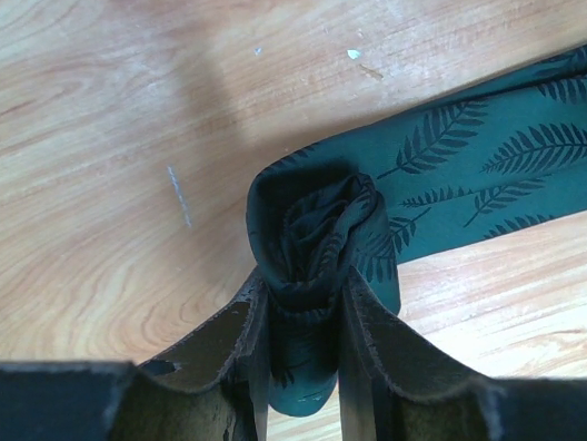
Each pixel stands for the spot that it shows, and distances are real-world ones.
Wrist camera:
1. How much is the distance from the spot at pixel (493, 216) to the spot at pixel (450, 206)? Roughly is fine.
2 cm
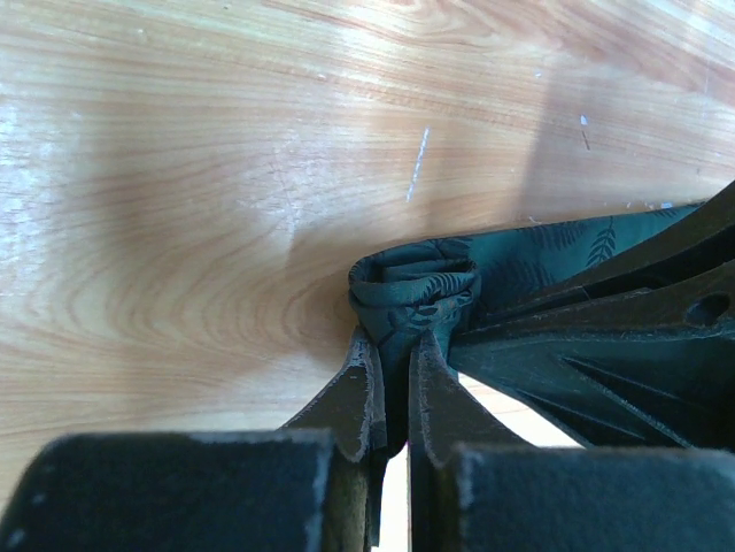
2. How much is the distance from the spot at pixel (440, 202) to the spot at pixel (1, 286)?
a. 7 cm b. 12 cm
b. 12 cm
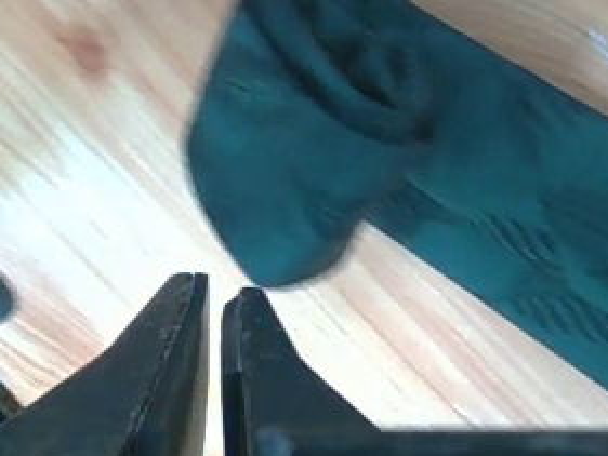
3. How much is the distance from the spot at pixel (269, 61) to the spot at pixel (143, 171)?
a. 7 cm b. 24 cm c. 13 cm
a. 7 cm
